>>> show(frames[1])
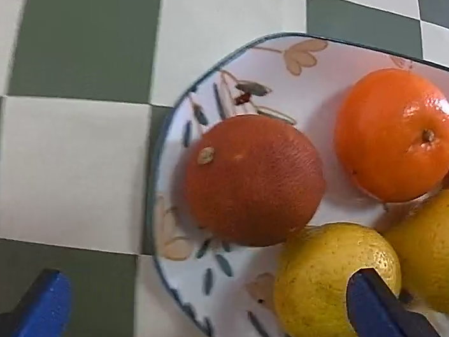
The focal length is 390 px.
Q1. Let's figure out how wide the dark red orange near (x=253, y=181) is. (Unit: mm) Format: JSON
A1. {"result_mm": 57}

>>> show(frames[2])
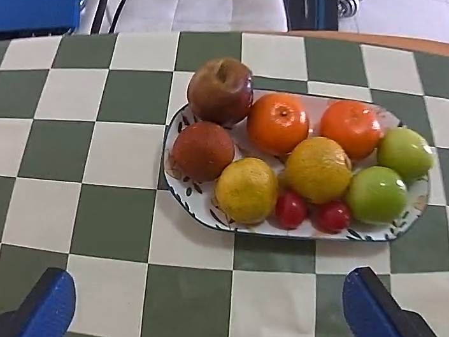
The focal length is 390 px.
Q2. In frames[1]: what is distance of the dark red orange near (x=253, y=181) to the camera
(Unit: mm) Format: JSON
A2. {"result_mm": 140}

